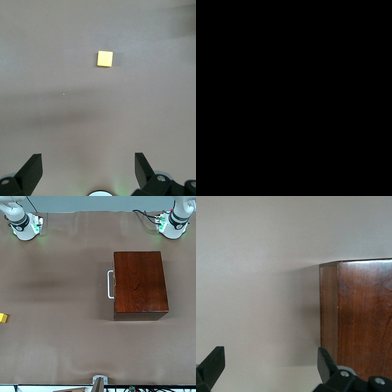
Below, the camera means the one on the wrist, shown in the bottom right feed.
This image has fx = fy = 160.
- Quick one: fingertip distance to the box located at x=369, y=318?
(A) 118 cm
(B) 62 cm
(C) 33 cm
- C
